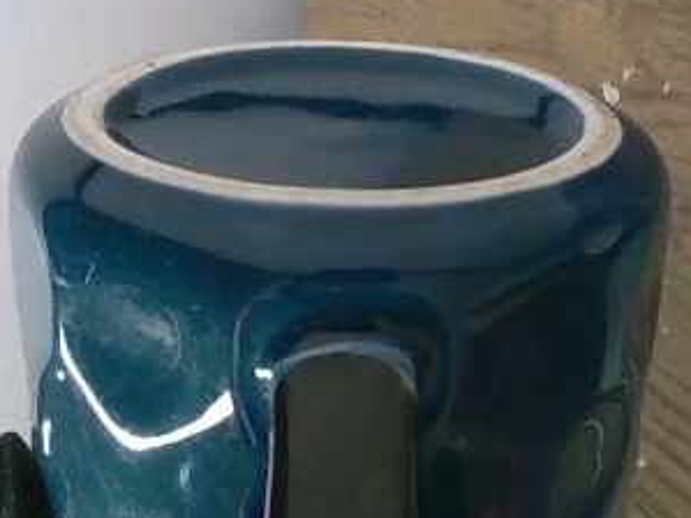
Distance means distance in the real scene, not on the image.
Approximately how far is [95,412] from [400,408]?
0.040 m

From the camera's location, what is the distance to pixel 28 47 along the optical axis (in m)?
0.695

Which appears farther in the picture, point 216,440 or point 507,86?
point 507,86

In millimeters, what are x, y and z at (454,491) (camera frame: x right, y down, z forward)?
(12, 27, 104)

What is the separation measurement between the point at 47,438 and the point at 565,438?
0.066m

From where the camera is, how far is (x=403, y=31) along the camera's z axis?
1.894 ft

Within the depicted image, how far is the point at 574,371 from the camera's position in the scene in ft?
0.359

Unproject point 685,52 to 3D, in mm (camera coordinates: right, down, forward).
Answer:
(143, -87, 382)

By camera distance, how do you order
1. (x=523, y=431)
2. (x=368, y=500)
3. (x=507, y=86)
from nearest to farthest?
1. (x=368, y=500)
2. (x=523, y=431)
3. (x=507, y=86)

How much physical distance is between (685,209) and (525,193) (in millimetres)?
295

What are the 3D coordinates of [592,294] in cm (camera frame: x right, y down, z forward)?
(3.0, 0.4, 10.9)

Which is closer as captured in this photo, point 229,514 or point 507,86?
point 229,514

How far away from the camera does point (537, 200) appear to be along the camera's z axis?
106 mm

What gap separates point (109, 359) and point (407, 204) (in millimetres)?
38

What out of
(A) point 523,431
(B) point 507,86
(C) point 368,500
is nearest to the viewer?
(C) point 368,500

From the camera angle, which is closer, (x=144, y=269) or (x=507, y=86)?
(x=144, y=269)

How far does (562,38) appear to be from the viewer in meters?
0.448

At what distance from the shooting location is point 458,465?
0.338 ft

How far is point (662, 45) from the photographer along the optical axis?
394 mm

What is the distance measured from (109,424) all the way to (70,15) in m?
0.657

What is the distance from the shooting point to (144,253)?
9.9cm

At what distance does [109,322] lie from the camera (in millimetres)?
102

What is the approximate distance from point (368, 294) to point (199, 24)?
2.264 ft
